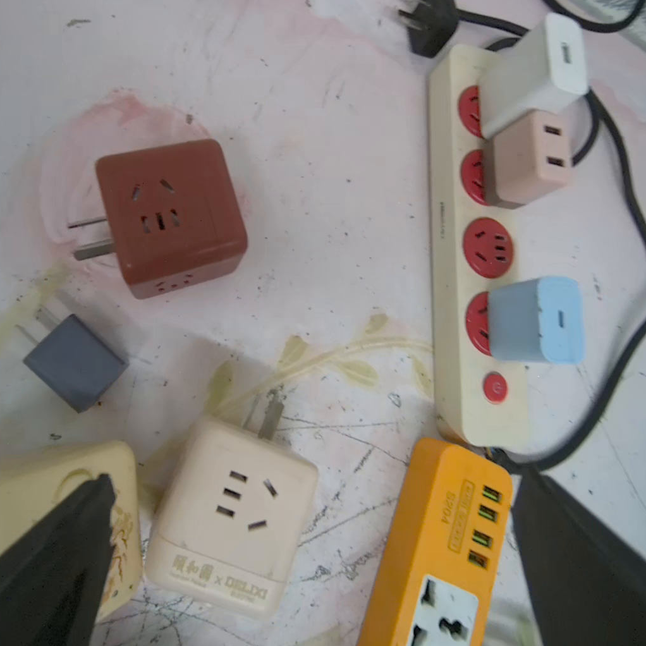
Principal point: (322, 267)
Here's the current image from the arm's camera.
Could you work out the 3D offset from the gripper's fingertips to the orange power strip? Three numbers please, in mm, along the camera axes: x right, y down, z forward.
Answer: (56, 112, 117)
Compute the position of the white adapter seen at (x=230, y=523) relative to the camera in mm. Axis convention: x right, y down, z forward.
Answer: (-34, 98, 169)
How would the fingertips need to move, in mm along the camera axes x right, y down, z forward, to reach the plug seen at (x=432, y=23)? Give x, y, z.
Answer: (83, -209, 208)
